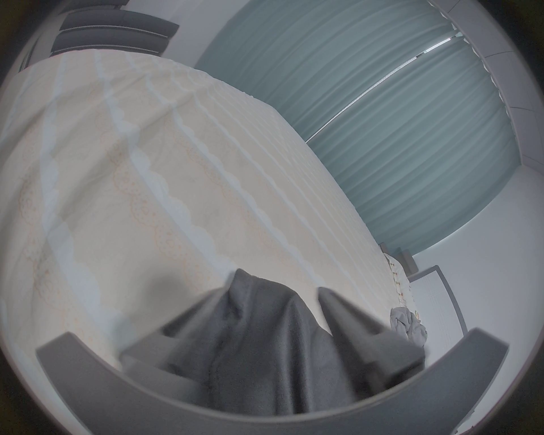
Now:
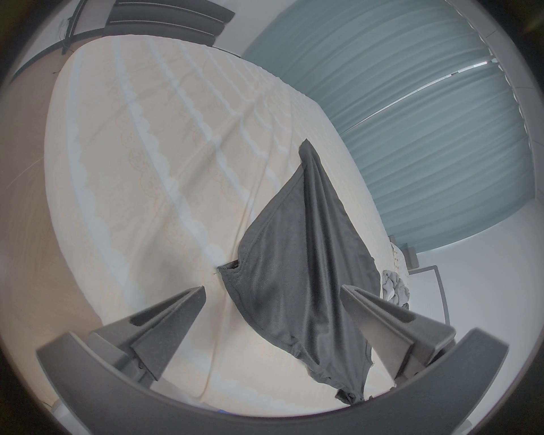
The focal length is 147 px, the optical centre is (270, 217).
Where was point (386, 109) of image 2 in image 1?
[354, 103]
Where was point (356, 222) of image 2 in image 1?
[349, 284]
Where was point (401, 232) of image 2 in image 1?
[392, 236]
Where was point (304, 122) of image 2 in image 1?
[227, 116]
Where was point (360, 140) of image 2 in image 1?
[331, 143]
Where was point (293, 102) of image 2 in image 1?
[214, 92]
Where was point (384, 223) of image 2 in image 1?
[372, 231]
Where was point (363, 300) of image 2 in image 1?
on the gripper
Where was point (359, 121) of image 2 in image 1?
[326, 122]
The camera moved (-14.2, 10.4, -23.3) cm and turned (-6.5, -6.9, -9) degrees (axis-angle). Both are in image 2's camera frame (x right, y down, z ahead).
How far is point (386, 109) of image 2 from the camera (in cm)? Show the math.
Same point in image 1: (354, 103)
Lens distortion: too large to triangulate
Depth ≈ 93.5 cm
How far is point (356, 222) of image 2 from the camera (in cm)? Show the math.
Same point in image 1: (349, 284)
Lens distortion: too large to triangulate
Depth ≈ 47.2 cm
